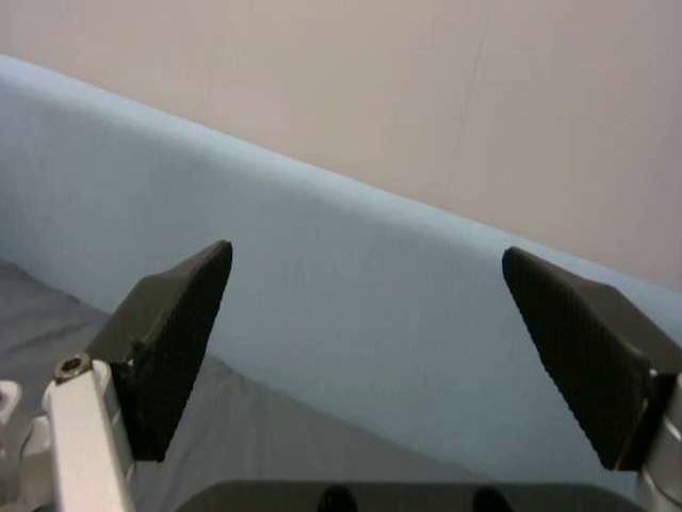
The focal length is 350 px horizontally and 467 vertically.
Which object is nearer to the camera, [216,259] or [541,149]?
[216,259]

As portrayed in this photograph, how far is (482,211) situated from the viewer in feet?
1.557

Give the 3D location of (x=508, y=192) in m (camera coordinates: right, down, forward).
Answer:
(0.229, -0.065, 0.465)

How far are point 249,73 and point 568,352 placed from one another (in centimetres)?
49.6

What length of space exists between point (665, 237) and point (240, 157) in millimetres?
540

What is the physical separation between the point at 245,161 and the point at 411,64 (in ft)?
0.788

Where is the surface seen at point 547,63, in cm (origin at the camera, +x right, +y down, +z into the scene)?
(26.3, -18.3, 43.5)

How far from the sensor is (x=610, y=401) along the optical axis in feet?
0.267

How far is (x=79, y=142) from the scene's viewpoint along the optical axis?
1.420ft

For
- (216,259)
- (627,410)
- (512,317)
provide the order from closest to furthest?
(627,410) < (216,259) < (512,317)

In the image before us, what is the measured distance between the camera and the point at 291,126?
499mm

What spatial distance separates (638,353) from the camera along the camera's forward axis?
0.075 metres

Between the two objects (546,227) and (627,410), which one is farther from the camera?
(546,227)

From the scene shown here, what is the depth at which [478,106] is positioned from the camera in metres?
0.455

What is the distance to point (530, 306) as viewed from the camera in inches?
4.38

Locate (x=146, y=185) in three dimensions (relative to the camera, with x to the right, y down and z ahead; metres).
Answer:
(-0.239, -0.067, 0.428)

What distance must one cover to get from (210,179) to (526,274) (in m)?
0.375

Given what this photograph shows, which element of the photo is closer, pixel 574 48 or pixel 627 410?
pixel 627 410

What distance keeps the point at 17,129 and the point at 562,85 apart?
0.701 meters

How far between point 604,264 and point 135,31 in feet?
2.332

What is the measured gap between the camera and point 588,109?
1.429 ft

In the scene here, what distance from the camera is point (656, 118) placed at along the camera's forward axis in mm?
425

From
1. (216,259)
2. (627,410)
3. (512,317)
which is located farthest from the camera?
(512,317)
